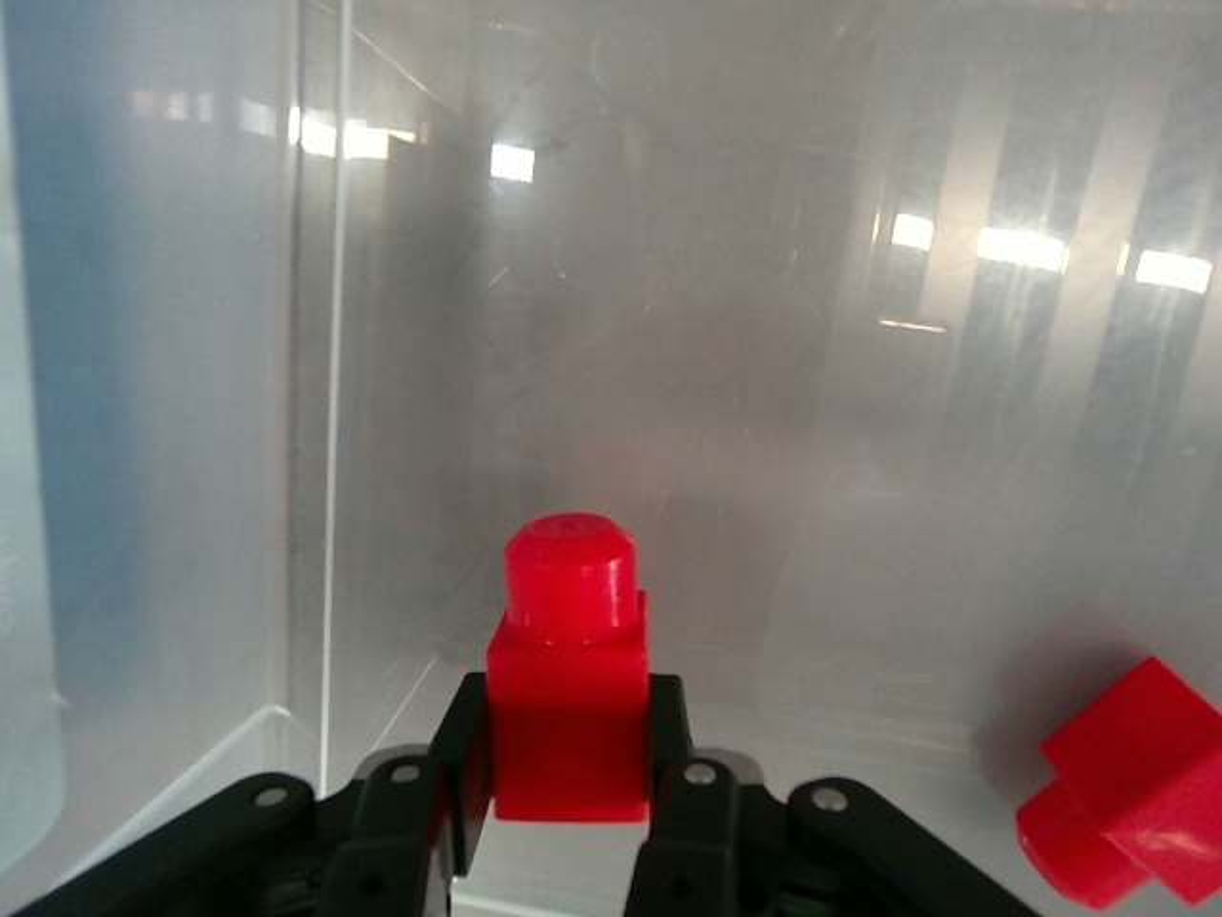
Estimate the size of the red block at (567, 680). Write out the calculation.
Physical span ≈ 6.1 cm
Opposite edges: (567, 514), (567, 822)
Span in the image = 822 − 514 = 308 px
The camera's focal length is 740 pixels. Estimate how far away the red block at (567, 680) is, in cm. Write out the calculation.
Depth = focal length × physical span ÷ span in the image = 740 × 6.1 ÷ 308 = 14.7 cm
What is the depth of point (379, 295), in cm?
18.2
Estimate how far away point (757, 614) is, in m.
0.195
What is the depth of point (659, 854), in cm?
9.3
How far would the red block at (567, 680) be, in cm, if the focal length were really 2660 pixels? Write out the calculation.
Depth = focal length × physical span ÷ span in the image = 2660 × 6.1 ÷ 308 = 52.7 cm
